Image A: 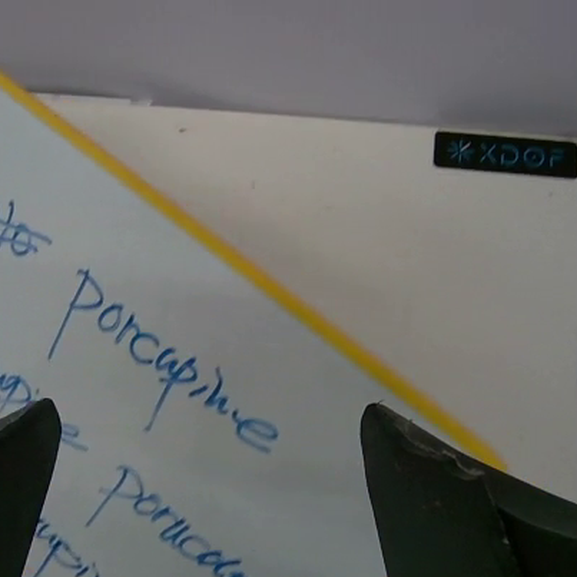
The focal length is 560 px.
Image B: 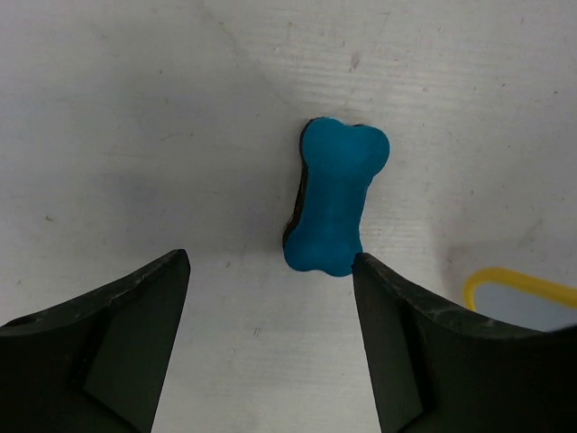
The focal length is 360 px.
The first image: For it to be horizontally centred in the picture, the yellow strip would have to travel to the right.
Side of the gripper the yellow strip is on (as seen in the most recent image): right
